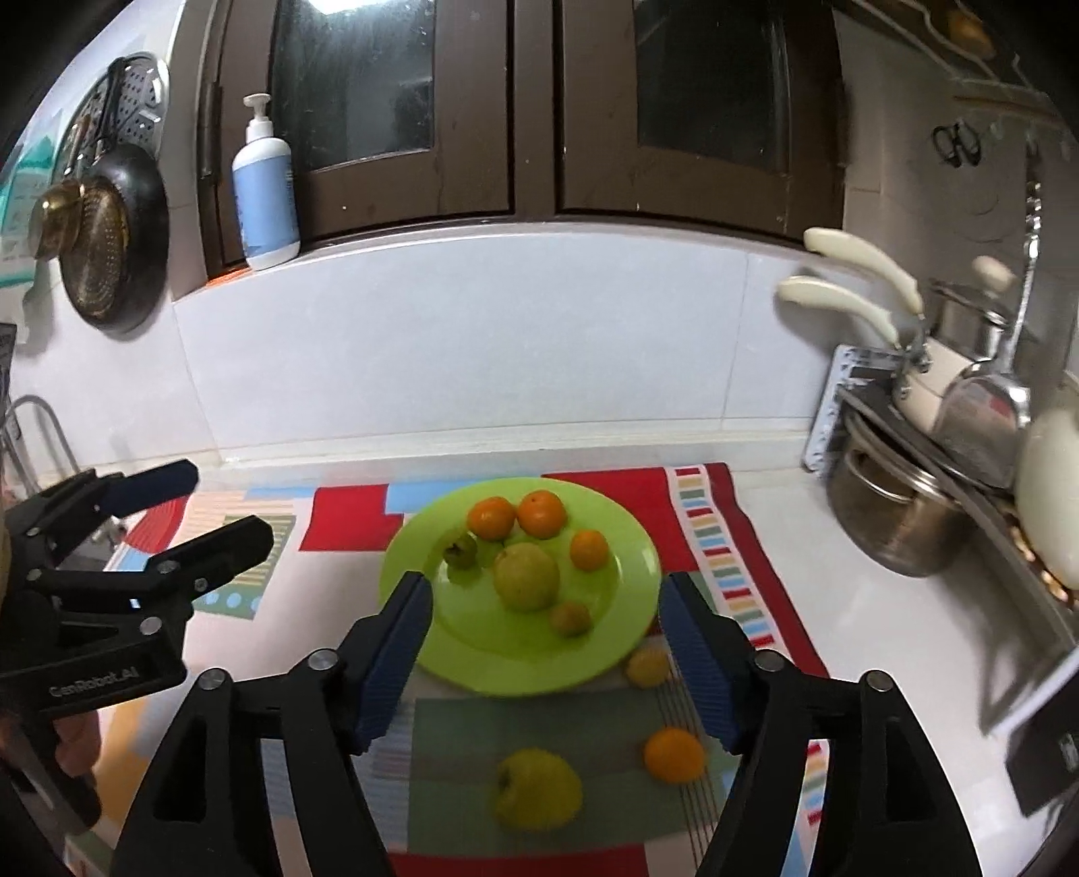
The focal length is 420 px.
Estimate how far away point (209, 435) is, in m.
0.38
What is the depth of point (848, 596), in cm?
28.9
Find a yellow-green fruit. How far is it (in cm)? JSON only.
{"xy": [537, 790], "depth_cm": 15.6}
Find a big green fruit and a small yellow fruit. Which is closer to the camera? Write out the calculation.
Big green fruit: pixel (527, 577), depth ≈ 27.6 cm
Small yellow fruit: pixel (649, 665), depth ≈ 23.9 cm
Compare the depths: 23.9 < 27.6
Answer: small yellow fruit
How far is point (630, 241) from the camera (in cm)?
31.5
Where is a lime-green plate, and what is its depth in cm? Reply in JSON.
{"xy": [513, 655], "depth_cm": 25.8}
